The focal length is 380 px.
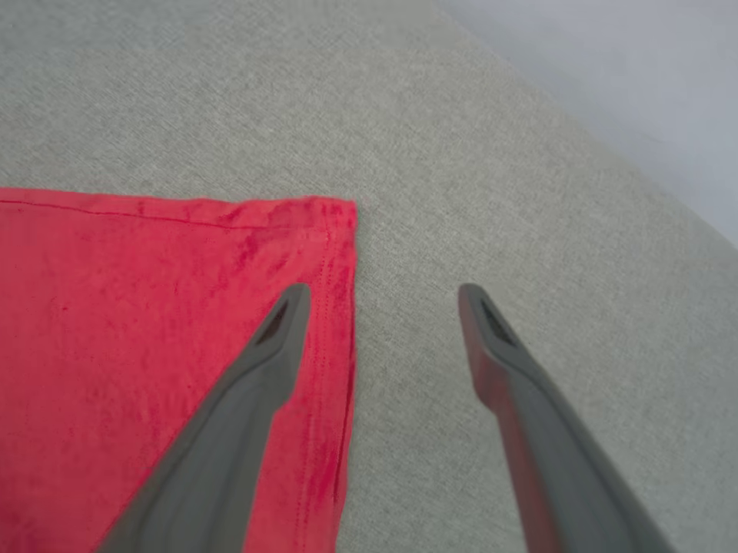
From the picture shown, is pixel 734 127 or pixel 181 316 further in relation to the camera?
pixel 734 127

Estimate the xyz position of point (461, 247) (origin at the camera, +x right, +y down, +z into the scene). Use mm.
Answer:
(55, -17, 220)

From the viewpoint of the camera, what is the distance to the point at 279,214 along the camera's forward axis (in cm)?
20.2

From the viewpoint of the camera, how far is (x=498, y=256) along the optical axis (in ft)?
0.735

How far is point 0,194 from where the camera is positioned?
7.23 inches

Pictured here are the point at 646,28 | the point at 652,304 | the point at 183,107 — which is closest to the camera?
the point at 183,107

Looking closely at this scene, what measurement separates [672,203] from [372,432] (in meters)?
0.286

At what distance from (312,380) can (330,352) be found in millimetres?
16

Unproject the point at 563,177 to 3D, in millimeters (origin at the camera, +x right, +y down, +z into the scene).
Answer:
(131, -67, 247)

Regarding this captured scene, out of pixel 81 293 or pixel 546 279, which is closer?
pixel 81 293

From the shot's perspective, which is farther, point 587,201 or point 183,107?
point 587,201

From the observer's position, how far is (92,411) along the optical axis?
17.6 cm

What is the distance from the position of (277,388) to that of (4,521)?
189 millimetres

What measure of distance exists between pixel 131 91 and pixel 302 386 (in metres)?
0.184

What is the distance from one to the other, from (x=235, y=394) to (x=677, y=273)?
30.5 centimetres

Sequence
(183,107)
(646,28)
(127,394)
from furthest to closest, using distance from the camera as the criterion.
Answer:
(646,28)
(183,107)
(127,394)

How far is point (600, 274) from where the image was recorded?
238mm

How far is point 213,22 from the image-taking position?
21.9cm

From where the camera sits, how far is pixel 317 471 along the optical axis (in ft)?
0.614

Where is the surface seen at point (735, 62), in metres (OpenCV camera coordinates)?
(0.323, -0.189, 0.303)

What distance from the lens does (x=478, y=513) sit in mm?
201

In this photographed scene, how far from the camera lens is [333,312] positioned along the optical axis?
198 millimetres

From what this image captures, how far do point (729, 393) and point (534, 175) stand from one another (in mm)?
208
